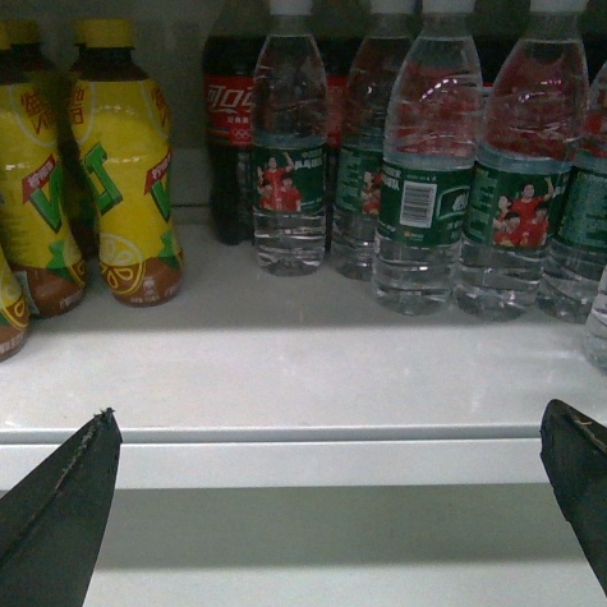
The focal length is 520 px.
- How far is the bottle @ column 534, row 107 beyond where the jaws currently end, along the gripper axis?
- 0.266 meters
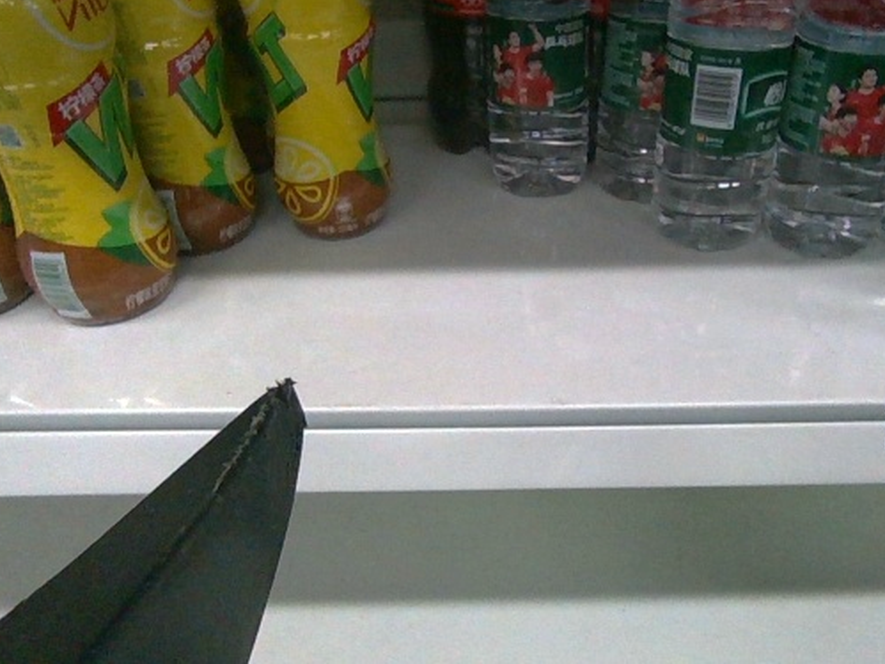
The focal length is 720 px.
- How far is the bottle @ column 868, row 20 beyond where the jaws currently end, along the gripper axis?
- 0.262 meters
